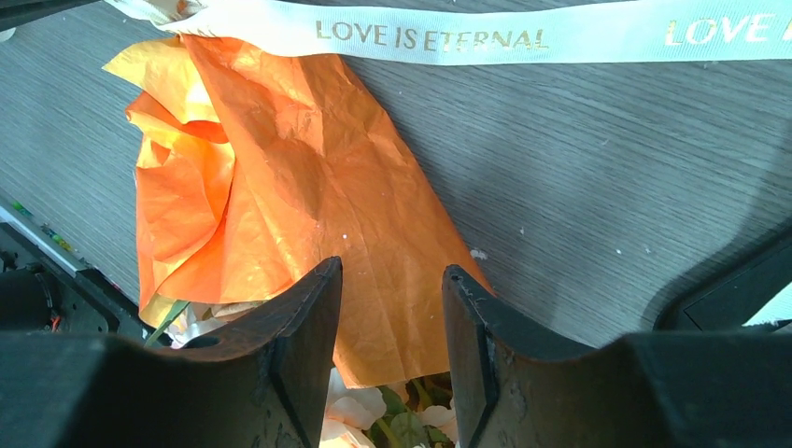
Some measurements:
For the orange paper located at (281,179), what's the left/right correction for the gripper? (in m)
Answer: left by 0.045 meters
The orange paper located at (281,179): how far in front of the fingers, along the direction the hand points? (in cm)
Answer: 3.8 centimeters
